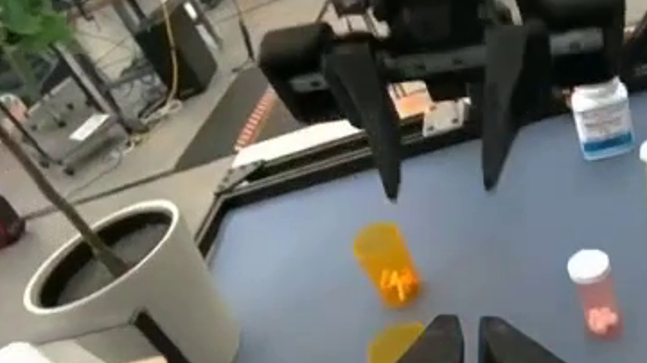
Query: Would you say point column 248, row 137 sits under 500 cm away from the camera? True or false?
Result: True.
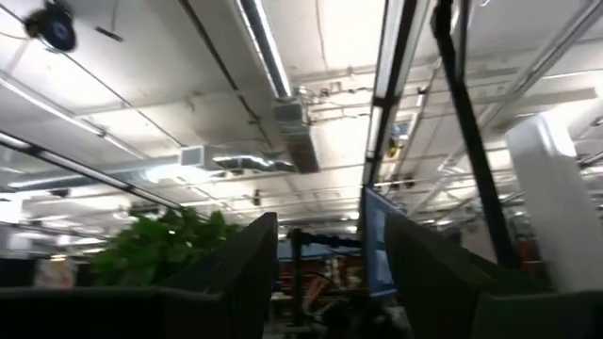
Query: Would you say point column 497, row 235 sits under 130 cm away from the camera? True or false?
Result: True.
